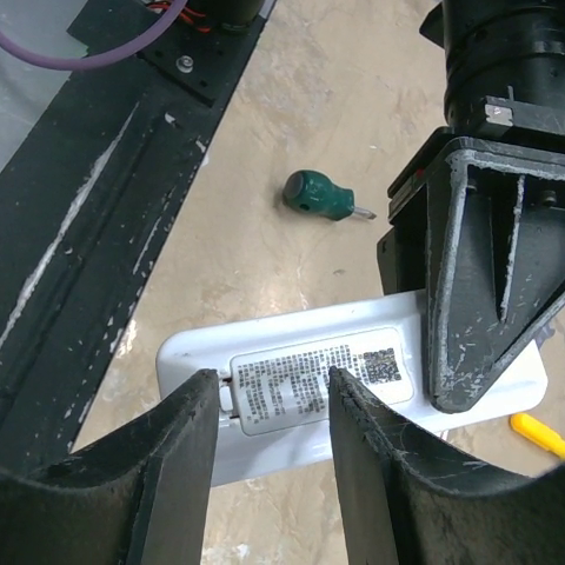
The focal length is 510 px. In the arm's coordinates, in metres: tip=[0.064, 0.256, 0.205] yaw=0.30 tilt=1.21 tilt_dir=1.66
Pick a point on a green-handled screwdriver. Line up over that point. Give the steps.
Green-handled screwdriver: pixel (314, 197)
Going straight down, the gripper lands at: (259, 383)
Offset right in the picture ≈ 0.128 m
Offset up in the picture ≈ 0.178 m
Picture right, in the arm's axes = (cos(yaw), sin(yaw)) = (cos(0.30), sin(0.30)) = (0.955, 0.296)
Picture up, in the arm's axes = (-sin(yaw), cos(yaw)) = (-0.296, 0.955)
Move = offset right * picture right + offset up * picture up = 0.128 * (0.955, 0.296) + 0.178 * (-0.296, 0.955) = (0.070, 0.208) m
Goal = tip + move = (0.064, 0.256) + (0.070, 0.208) = (0.134, 0.464) m
Distance to move = sqrt(0.070^2 + 0.208^2) = 0.219 m
Lined up before the move (within 0.02 m)? 0.219 >= 0.02, so no
